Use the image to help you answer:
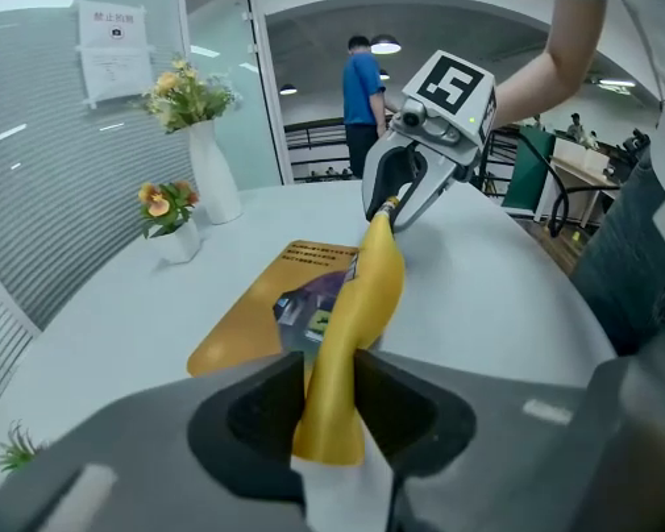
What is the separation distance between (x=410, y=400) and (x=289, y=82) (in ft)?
17.910

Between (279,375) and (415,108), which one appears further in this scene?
(415,108)

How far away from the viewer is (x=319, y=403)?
8.6 centimetres

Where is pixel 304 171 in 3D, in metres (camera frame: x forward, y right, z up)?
(3.130, -0.465, 1.600)

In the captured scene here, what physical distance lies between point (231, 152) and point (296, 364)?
190.3 cm

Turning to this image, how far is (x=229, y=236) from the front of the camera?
38.0 centimetres

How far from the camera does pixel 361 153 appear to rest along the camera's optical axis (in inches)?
54.23

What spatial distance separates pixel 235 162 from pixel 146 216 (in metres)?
1.605

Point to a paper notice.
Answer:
[113,37]

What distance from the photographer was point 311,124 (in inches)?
67.28

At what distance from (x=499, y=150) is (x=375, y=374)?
4.217 m

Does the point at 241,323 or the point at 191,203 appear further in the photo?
the point at 191,203

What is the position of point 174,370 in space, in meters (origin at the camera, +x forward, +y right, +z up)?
(0.163, -0.166, -0.114)

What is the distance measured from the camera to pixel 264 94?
4.371ft

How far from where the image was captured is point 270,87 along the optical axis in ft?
4.347

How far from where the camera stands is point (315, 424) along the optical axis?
3.15 inches

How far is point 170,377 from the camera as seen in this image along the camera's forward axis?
157 millimetres

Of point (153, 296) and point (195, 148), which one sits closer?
point (153, 296)
